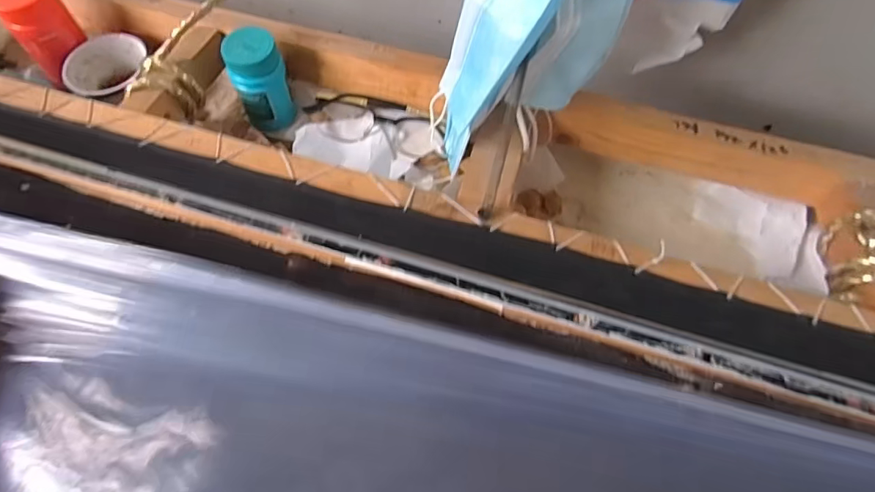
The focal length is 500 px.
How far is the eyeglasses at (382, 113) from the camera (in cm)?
46.0
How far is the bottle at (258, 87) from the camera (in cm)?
44.2
